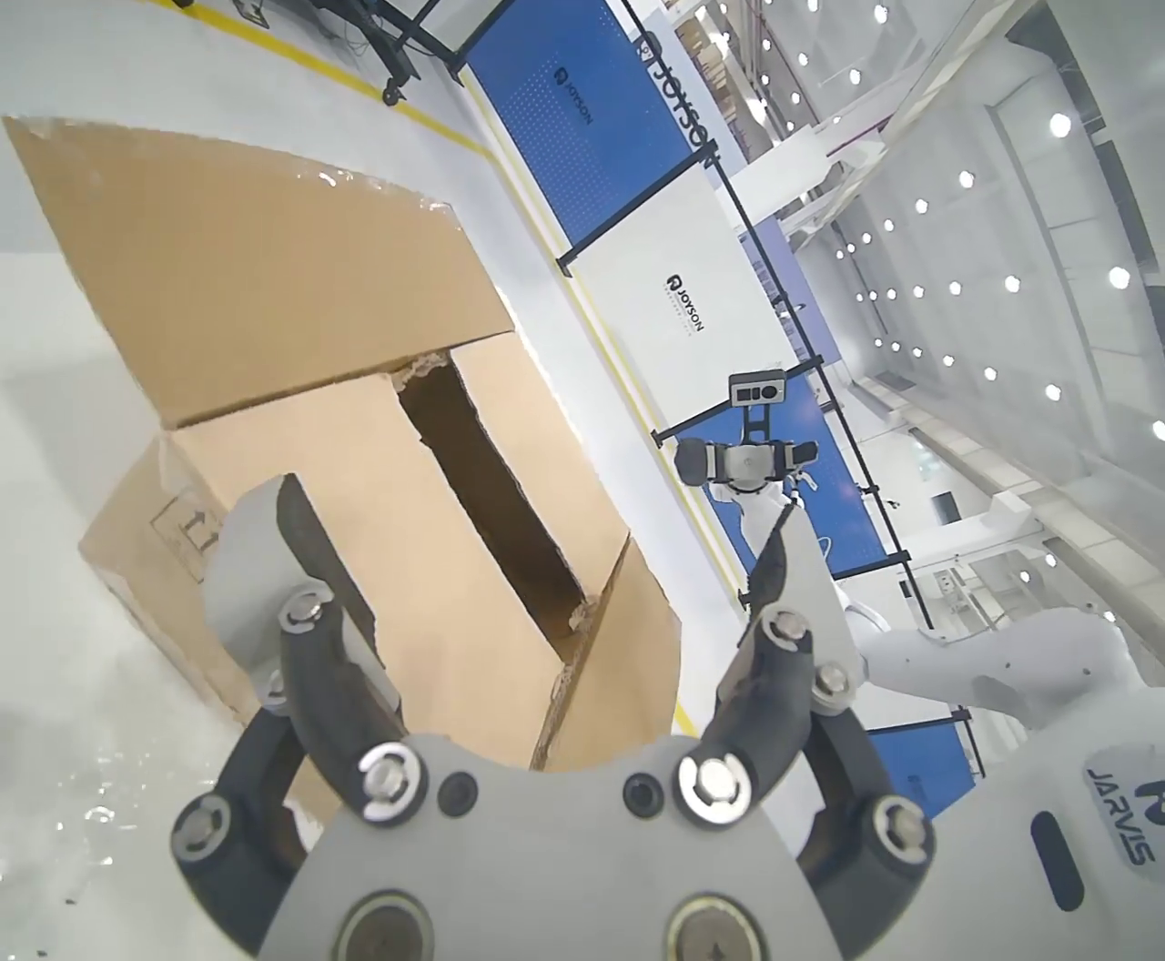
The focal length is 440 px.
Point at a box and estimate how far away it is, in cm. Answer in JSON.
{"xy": [309, 318], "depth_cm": 20.7}
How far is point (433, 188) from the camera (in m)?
2.015
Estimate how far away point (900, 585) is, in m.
3.207
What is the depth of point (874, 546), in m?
2.956
